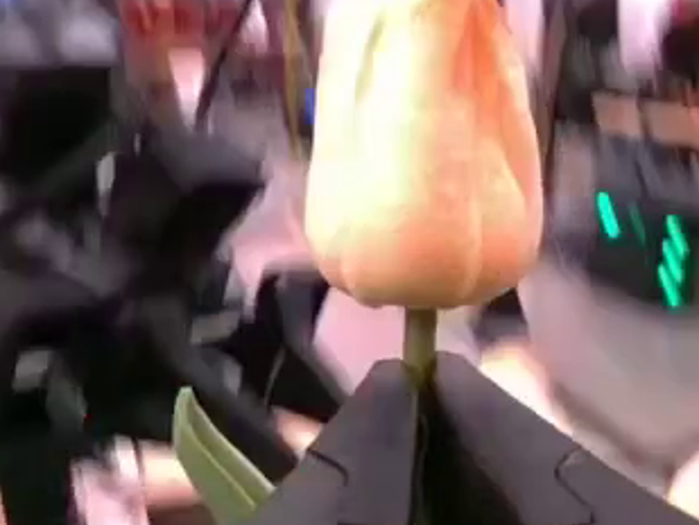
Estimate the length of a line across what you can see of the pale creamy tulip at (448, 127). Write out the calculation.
True span ≈ 2.9 cm
Opposite edges: (315, 127), (532, 127)
Span in the image = 532 - 315 = 217 px
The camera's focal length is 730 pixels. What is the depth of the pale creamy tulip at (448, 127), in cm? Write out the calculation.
Distance = focal length * true span / span in the image = 730 * 2.9 / 217 = 9.8 cm
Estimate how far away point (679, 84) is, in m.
3.556
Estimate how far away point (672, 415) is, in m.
2.510
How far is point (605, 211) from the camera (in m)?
3.687
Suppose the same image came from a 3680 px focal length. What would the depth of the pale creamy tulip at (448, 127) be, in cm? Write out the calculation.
Distance = focal length * true span / span in the image = 3680 * 2.9 / 217 = 49.2 cm
